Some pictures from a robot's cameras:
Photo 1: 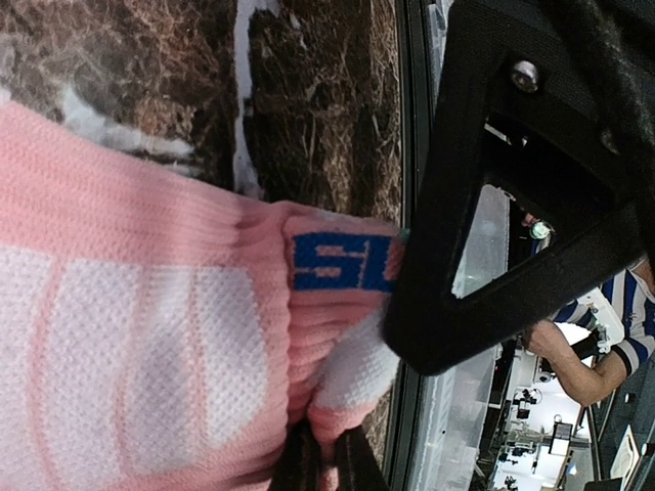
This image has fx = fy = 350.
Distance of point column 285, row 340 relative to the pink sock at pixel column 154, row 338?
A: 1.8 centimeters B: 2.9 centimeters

B

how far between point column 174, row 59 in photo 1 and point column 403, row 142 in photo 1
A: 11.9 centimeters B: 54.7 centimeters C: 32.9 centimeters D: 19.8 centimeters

A

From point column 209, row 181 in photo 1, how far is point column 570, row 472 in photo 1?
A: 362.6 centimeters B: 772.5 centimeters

A

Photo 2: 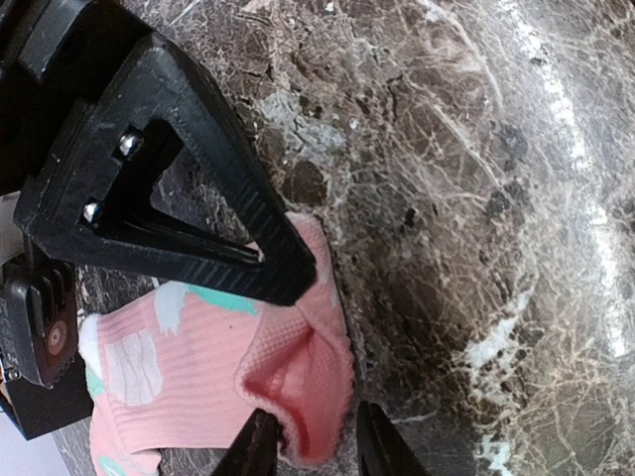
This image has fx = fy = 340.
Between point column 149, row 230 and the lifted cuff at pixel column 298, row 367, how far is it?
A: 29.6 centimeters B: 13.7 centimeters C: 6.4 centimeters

C

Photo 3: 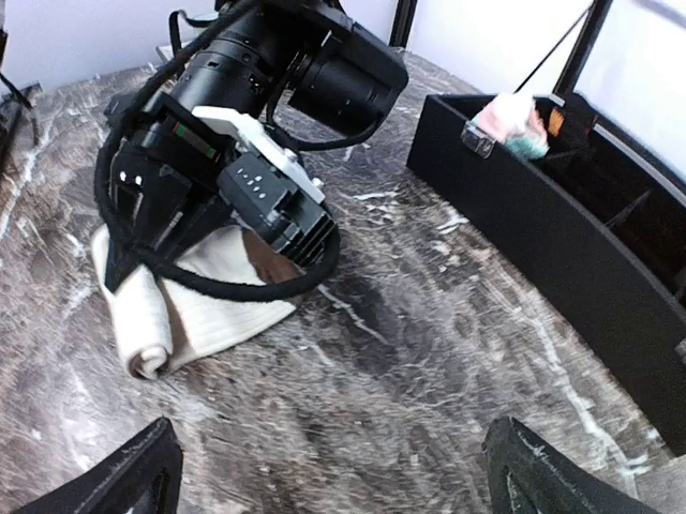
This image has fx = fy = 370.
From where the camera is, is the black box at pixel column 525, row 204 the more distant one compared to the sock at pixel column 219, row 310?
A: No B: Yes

B

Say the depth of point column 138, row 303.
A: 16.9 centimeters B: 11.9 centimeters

A

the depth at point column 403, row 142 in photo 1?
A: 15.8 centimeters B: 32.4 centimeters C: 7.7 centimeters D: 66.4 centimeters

A

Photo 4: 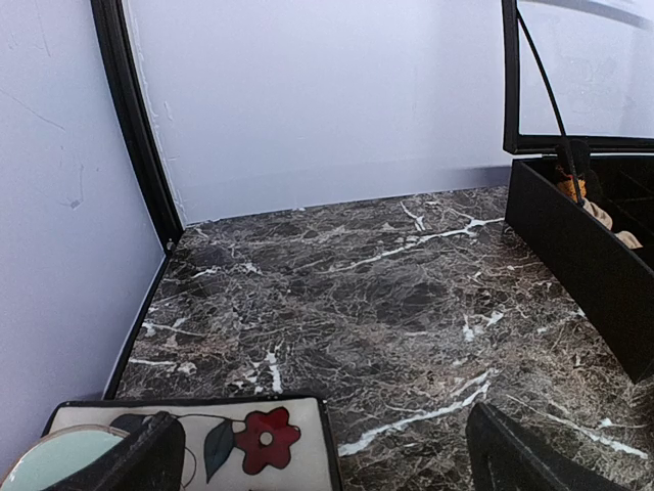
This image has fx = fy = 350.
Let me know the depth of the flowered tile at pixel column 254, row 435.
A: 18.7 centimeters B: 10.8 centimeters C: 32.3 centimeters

A

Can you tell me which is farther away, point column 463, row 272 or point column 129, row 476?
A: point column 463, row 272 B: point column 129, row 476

A

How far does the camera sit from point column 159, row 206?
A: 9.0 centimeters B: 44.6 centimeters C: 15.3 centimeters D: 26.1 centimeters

B

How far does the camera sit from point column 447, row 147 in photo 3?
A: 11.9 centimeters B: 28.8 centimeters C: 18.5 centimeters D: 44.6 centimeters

B

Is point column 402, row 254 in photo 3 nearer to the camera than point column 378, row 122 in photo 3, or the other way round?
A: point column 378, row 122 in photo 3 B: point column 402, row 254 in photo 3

A

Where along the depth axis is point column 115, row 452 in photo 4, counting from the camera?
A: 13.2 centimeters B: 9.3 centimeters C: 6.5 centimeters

C

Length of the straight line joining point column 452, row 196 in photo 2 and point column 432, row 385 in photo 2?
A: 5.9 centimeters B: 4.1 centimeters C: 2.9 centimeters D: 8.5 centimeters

A

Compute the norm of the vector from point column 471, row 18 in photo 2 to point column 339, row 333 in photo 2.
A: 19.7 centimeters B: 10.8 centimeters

B

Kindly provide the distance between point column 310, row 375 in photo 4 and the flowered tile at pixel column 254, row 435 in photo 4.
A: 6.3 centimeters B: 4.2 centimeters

A

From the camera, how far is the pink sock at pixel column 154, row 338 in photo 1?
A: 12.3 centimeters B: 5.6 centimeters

B

